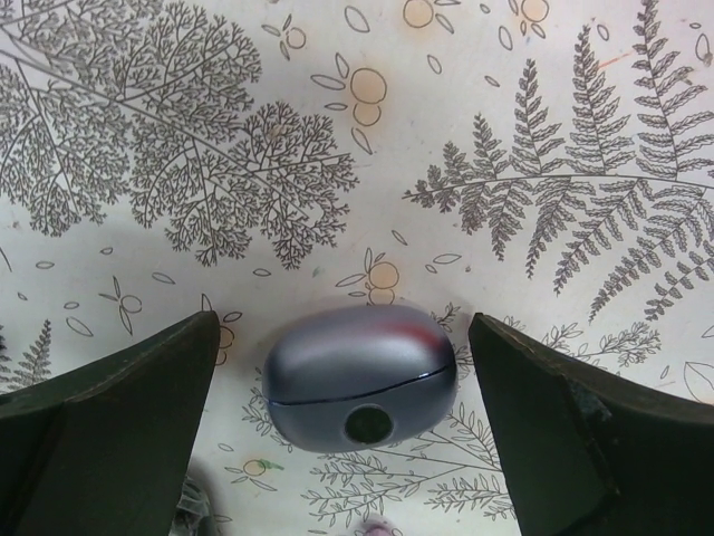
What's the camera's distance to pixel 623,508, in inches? 2.7
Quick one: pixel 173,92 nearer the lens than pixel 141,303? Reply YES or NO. YES
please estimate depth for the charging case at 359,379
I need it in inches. 5.1
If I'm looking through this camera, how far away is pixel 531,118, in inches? 5.3
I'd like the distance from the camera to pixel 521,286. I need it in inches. 6.0
